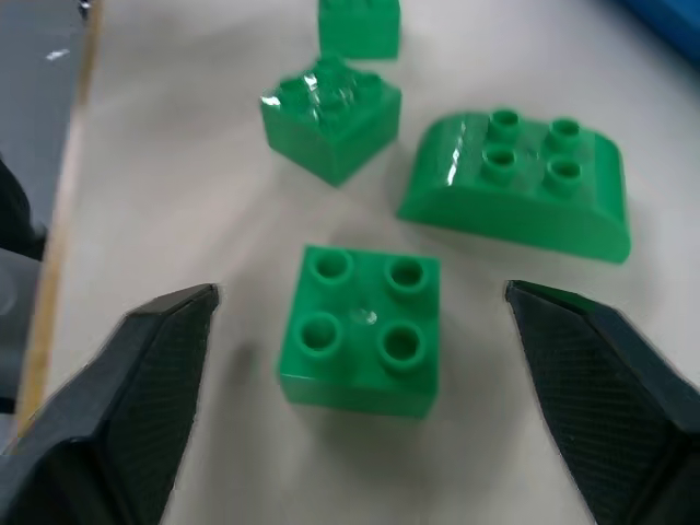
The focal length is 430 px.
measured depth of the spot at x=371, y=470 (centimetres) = 9.3
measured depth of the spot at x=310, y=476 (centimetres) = 9.2
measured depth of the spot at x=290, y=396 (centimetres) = 9.6
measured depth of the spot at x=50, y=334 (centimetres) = 11.1
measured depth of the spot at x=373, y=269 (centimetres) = 9.6
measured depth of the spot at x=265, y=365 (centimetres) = 10.6
